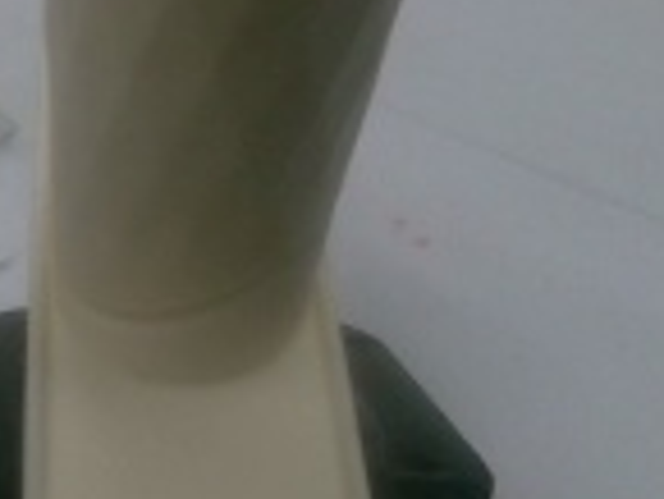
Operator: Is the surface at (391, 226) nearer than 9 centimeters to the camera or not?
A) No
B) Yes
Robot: A)
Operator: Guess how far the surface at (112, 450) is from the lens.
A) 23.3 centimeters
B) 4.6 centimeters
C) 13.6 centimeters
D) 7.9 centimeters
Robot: D)
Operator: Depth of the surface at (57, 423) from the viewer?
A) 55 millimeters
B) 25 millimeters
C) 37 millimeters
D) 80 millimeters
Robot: D)
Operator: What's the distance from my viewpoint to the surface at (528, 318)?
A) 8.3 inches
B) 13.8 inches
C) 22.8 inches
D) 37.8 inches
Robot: A)
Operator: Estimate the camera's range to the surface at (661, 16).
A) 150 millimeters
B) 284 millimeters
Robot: B)
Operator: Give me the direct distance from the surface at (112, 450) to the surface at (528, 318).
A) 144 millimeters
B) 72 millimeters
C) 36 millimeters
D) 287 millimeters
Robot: A)
